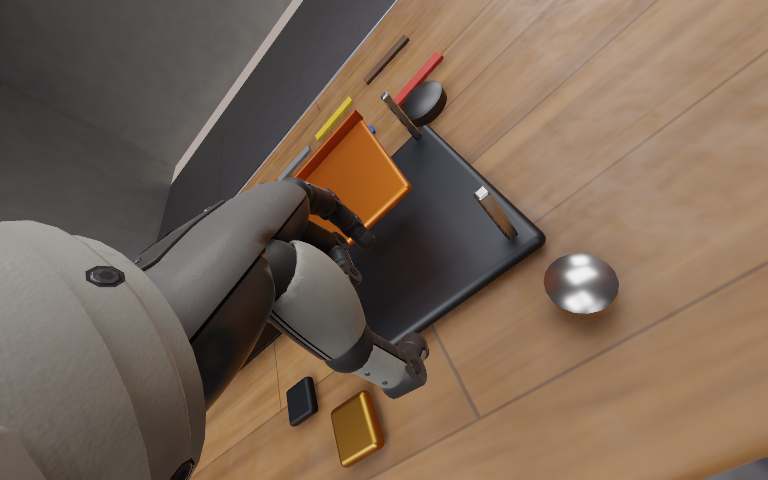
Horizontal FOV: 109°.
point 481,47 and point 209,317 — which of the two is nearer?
point 209,317

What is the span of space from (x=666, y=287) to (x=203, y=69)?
26.273 ft

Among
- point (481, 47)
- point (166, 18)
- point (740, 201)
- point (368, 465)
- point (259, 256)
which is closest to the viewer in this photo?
point (259, 256)

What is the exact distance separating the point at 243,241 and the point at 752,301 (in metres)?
0.33

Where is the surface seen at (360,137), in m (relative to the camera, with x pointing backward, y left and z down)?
(-0.326, 0.028, -0.122)

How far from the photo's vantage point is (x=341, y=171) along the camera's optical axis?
325 mm

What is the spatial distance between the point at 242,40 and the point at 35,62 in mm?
3629

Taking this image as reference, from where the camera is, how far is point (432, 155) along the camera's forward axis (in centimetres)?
40.9

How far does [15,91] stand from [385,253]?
889.4cm

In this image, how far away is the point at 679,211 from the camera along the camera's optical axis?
0.24 m

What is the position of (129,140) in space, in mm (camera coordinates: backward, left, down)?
(-6376, 5906, -2309)

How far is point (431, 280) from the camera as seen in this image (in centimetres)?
33.4

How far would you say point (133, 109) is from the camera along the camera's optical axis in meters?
6.02

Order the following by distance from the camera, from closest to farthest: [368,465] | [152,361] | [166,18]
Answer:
1. [152,361]
2. [368,465]
3. [166,18]

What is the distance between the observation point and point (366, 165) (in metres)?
0.30

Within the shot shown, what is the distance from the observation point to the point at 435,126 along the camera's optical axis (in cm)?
46.0

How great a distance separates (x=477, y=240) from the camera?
0.32 m

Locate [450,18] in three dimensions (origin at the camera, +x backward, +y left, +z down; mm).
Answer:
(-546, -132, -440)

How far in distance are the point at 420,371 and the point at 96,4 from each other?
8.12m

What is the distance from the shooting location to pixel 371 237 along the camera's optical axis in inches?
6.70

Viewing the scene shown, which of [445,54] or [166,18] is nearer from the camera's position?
[445,54]

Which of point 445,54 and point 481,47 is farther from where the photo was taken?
point 445,54

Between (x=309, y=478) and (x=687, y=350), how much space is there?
0.43 metres
